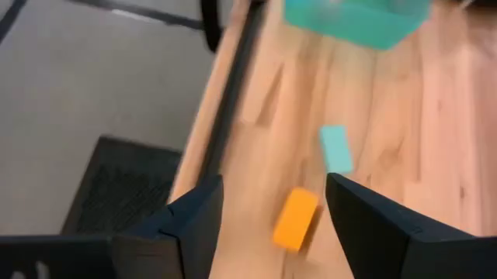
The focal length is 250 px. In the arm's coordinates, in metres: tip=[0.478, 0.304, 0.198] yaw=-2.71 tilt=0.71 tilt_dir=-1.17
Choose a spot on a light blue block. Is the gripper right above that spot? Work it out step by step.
Light blue block: at (337, 156)
Where the gripper would land: (255, 218)
Error right in the picture ≈ 0.098 m
Error up in the picture ≈ 0.072 m
Picture right, in the arm's axes = (cos(yaw), sin(yaw)) = (cos(-2.71), sin(-2.71)) = (-0.908, -0.418)
Picture up, in the arm's axes = (-sin(yaw), cos(yaw)) = (0.418, -0.908)
Move = error right × picture right + error up × picture up = 0.098 × (-0.908, -0.418) + 0.072 × (0.418, -0.908) = (-0.059, -0.106) m
Goal = tip + move = (0.478, 0.304) + (-0.059, -0.106) = (0.419, 0.198) m
Length of the move = √((-0.059)² + (-0.106)²) = 0.121 m
Lined up (within 0.02 m)? 0.121 ≥ 0.02, so no
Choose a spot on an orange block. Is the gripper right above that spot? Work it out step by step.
Orange block: at (300, 204)
Where the gripper would land: (255, 218)
Error right in the picture ≈ 0.046 m
Error up in the picture ≈ 0.012 m
Picture right, in the arm's axes = (cos(yaw), sin(yaw)) = (cos(-2.71), sin(-2.71)) = (-0.908, -0.418)
Picture up, in the arm's axes = (-sin(yaw), cos(yaw)) = (0.418, -0.908)
Move = error right × picture right + error up × picture up = 0.046 × (-0.908, -0.418) + 0.012 × (0.418, -0.908) = (-0.037, -0.030) m
Goal = tip + move = (0.478, 0.304) + (-0.037, -0.030) = (0.441, 0.274) m
Length of the move = √((-0.037)² + (-0.030)²) = 0.048 m
Lined up (within 0.02 m)? 0.048 ≥ 0.02, so no
